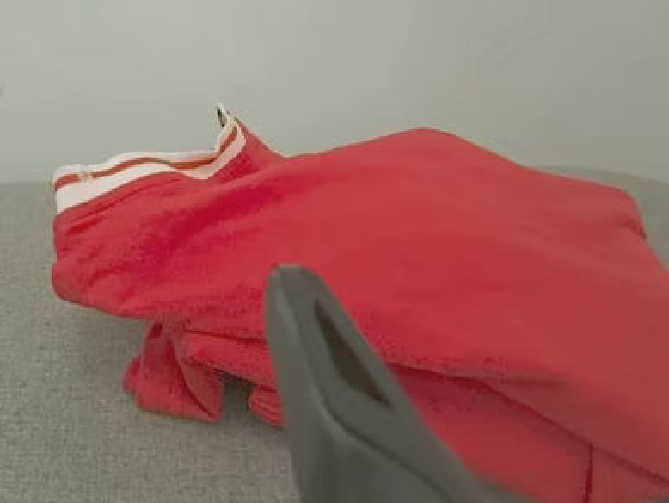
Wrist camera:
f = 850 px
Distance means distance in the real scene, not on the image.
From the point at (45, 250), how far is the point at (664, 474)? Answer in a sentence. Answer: I'd say 0.253 m.
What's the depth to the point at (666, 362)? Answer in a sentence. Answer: I'd estimate 0.293 m.
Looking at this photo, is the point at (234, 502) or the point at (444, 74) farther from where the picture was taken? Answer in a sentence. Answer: It would be the point at (444, 74).
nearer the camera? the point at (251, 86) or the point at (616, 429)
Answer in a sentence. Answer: Pretty sure it's the point at (616, 429).
